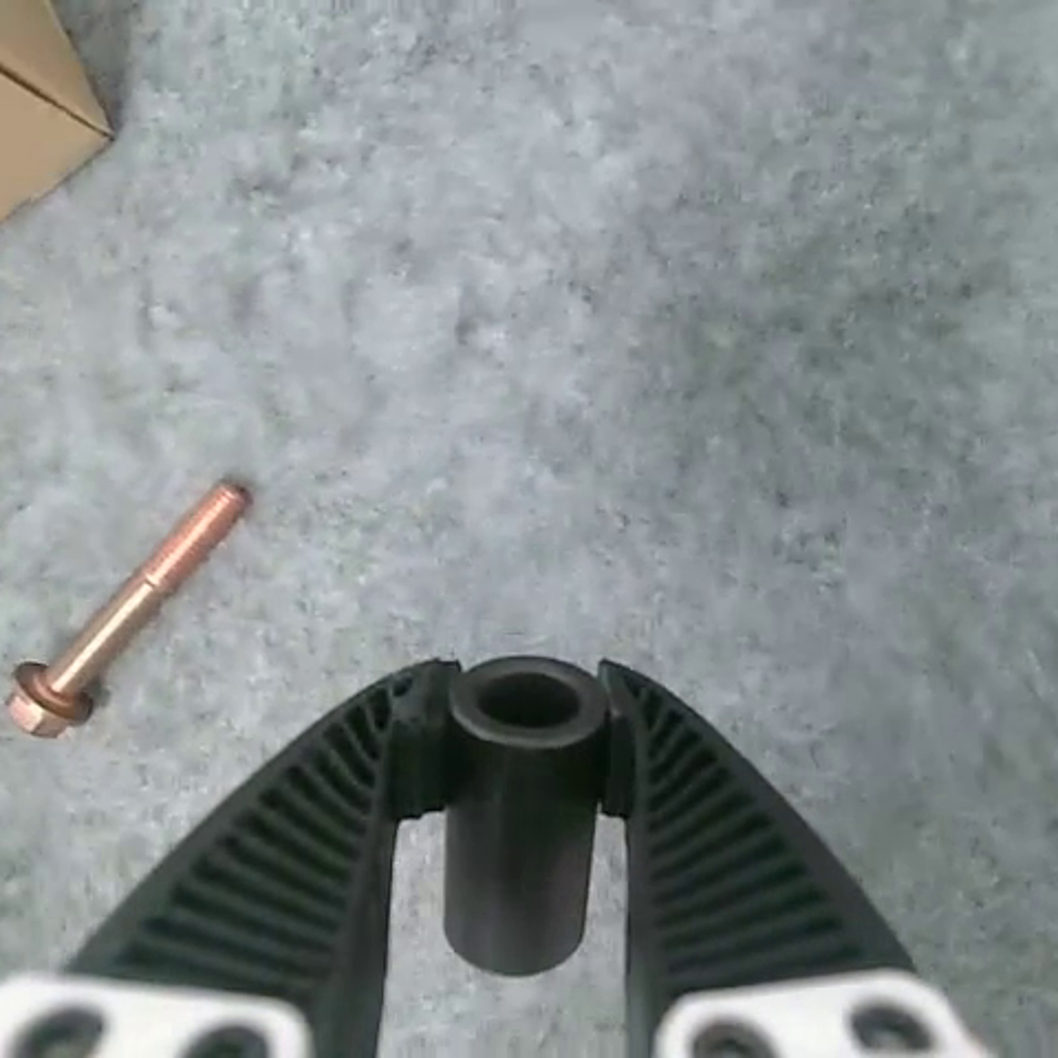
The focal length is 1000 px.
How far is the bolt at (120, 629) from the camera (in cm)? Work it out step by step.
True span ≈ 6.7 cm
Edge pixels: (18, 724), (235, 524)
Span in the image = sqrt((235 - 18)^2 + (724 - 524)^2) = 295 px
Distance = focal length * true span / span in the image = 1000 * 6.7 / 295 = 22.7 cm
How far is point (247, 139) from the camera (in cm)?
24.8
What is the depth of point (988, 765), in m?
0.197
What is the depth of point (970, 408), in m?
0.203
